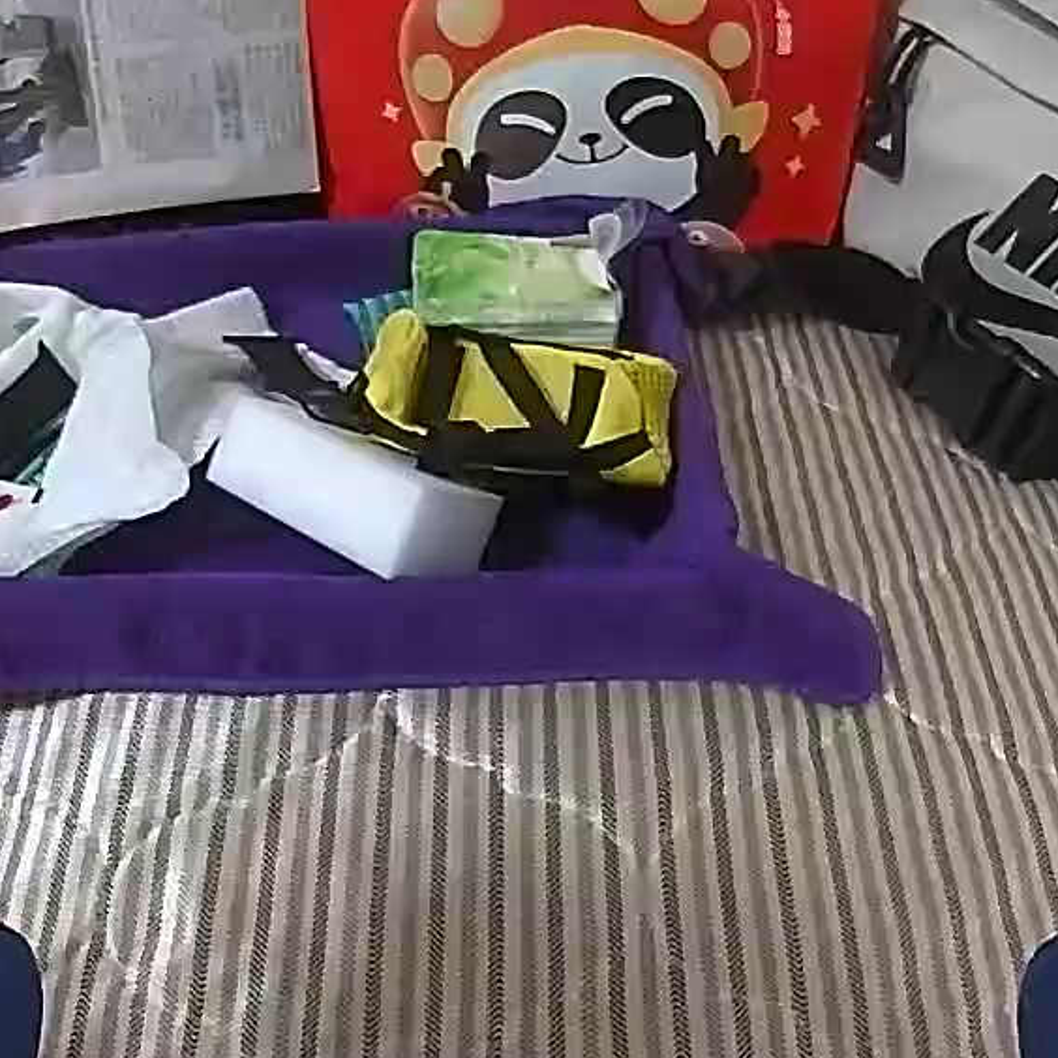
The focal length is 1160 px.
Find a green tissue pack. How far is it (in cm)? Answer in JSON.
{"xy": [511, 282], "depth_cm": 40.2}
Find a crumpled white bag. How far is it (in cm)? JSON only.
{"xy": [117, 451], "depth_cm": 37.0}
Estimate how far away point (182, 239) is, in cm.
46.0
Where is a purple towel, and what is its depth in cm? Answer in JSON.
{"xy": [323, 638], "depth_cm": 33.6}
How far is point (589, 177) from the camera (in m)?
0.458
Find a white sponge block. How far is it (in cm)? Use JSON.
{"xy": [351, 488], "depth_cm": 33.4}
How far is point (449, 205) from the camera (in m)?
0.469
